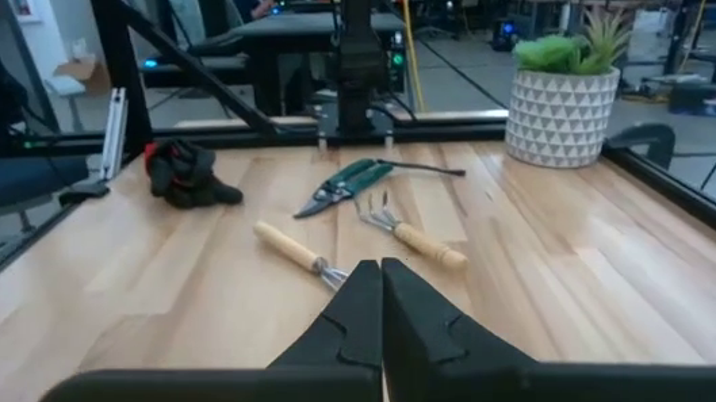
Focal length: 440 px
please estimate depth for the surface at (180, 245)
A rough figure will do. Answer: 45 cm
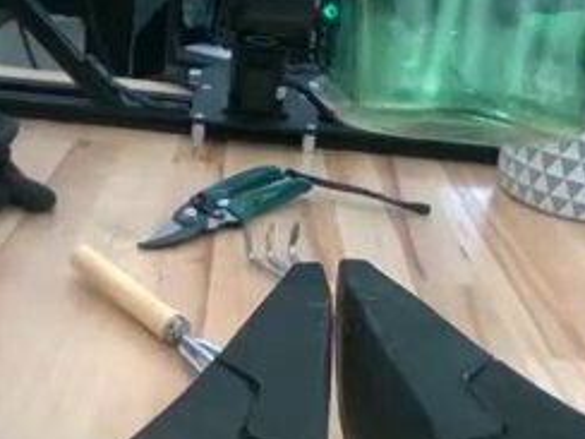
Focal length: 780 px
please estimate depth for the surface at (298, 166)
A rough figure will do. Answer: 71 cm
